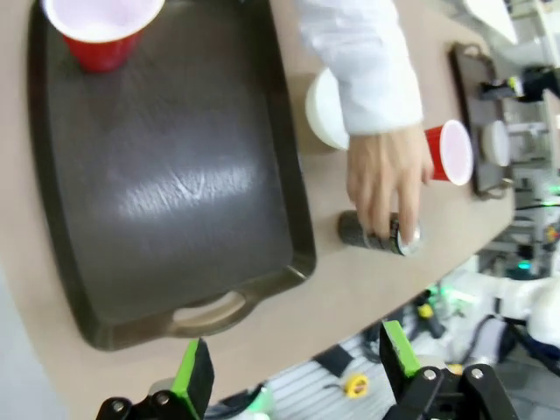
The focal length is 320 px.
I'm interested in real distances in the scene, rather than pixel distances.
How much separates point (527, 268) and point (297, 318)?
98.58 inches

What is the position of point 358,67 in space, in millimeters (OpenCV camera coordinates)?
(71, -133, 259)

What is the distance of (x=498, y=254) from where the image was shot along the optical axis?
8.050 ft

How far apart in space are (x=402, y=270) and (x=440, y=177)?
181mm

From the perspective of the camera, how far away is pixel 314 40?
260mm

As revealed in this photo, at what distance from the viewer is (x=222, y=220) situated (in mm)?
348

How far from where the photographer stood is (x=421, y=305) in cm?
75.0

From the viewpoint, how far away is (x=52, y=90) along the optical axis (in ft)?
0.795

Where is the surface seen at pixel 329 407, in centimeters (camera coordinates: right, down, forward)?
(11.7, 45.1, 64.5)

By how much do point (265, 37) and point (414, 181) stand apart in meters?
0.244

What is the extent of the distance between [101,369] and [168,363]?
81 millimetres

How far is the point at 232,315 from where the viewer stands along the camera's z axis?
1.092 feet

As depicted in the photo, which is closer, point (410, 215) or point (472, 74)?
point (410, 215)

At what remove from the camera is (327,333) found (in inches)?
17.31

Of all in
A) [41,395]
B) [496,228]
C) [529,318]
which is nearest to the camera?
[41,395]

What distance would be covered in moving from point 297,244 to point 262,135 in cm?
14.1

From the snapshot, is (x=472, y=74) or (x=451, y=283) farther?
(x=451, y=283)

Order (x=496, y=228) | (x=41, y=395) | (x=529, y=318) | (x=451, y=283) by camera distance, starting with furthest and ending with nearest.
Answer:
(x=451, y=283) > (x=496, y=228) > (x=529, y=318) > (x=41, y=395)

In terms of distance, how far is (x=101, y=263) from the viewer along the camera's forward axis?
0.283 m

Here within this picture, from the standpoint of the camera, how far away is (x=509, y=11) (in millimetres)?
2528

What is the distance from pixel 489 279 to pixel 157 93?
0.951 m

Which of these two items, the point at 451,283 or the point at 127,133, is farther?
the point at 451,283

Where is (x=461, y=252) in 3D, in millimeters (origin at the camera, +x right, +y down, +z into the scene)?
(410, 85, 633)
